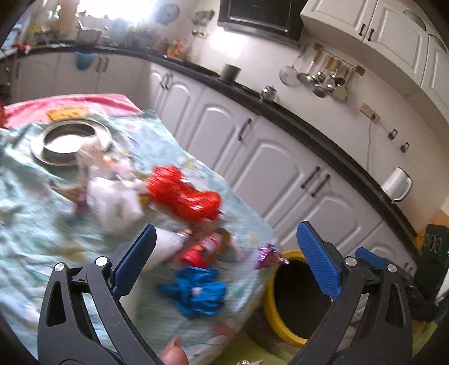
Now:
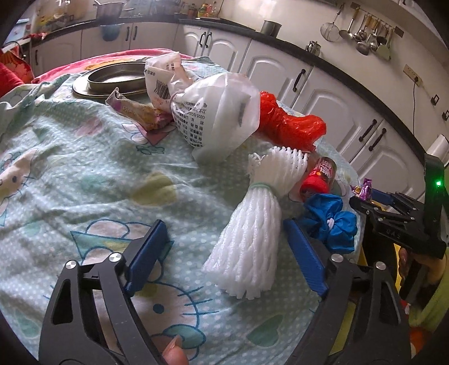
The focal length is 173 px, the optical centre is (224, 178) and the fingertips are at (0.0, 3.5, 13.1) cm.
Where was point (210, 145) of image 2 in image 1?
[106, 228]
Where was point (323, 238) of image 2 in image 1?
[185, 302]
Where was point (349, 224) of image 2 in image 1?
[214, 294]
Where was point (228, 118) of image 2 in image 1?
[109, 216]
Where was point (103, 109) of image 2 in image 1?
[49, 180]
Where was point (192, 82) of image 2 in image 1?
[107, 166]
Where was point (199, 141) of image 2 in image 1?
[100, 224]
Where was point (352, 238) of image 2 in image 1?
[214, 305]
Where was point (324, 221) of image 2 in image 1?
[185, 291]
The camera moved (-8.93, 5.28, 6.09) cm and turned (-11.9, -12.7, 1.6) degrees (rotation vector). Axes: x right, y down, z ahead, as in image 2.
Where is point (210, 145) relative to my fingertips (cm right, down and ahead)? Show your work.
In image 1: (106, 228)
Lens distortion: too large to triangulate
Depth by eye ≈ 13.8 cm
Right of the camera = (x − centre x) × depth ÷ focal length = (210 − 224) × 13.8 ÷ 173 = -1.1 cm
Down from the camera = (y − centre y) × depth ÷ focal length = (145 − 178) × 13.8 ÷ 173 = -2.6 cm
From the fingertips = (right, down, depth) − fingertips = (-1.1, -2.6, 13.8) − (0.0, 3.5, 13.1) = (-1.1, -6.1, 0.7) cm
Would the fingertips close on that exact spot? no
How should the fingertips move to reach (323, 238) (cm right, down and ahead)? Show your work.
In image 1: (185, 302)
Lens distortion: too large to triangulate
Depth by eye ≈ 12.7 cm
Right of the camera ≈ 8.8 cm
Down from the camera ≈ 5.3 cm
From the fingertips = (right, down, depth) − fingertips = (8.8, 5.3, 12.7) − (0.0, 3.5, 13.1) = (8.8, 1.8, -0.4) cm
Would the fingertips close on that exact spot? no
